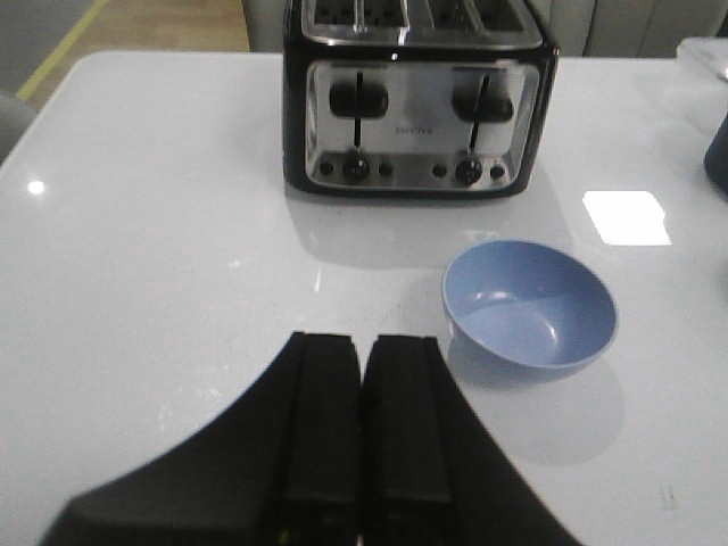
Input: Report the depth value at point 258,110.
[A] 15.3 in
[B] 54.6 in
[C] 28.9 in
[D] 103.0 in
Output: C
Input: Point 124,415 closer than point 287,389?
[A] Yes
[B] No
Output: B
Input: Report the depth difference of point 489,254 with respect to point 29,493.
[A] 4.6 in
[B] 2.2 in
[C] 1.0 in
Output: A
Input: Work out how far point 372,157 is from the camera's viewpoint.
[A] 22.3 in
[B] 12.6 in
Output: A
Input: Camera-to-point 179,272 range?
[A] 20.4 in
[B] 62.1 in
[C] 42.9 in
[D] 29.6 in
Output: A
